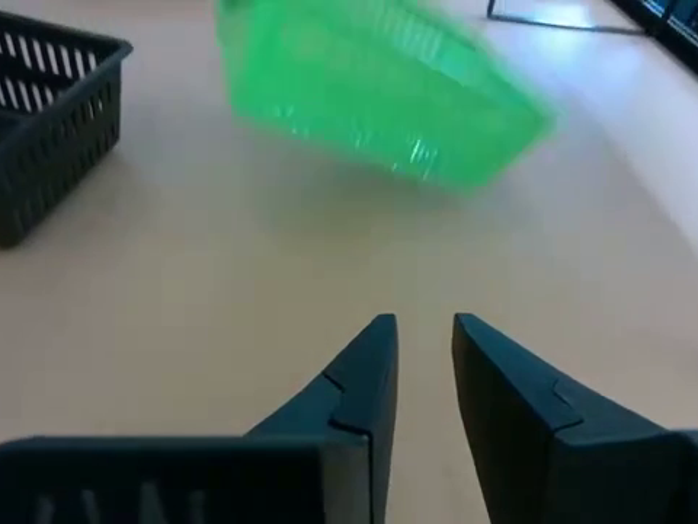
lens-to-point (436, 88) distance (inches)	8
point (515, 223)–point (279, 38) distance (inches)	6
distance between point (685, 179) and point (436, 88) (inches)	9
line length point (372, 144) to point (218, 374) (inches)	4
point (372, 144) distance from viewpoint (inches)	8
